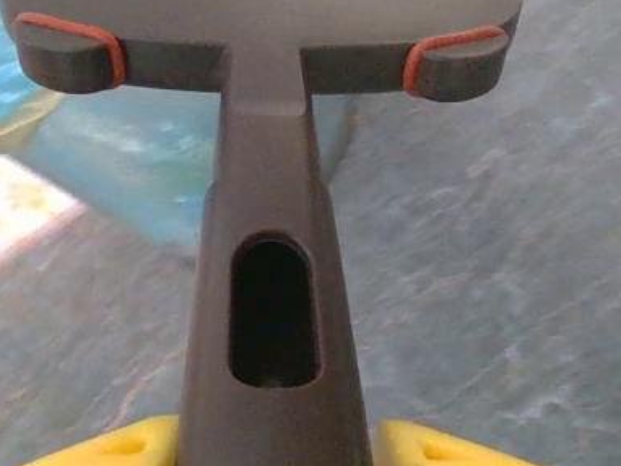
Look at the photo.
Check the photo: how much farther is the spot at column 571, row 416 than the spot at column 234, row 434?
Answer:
Roughly 20.9 cm.
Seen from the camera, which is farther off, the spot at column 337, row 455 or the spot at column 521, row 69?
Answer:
The spot at column 521, row 69.
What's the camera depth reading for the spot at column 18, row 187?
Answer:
Roughly 73.6 cm.
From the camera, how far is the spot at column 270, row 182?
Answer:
Roughly 10.6 cm.
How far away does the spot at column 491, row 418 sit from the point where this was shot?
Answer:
Roughly 30.2 cm.
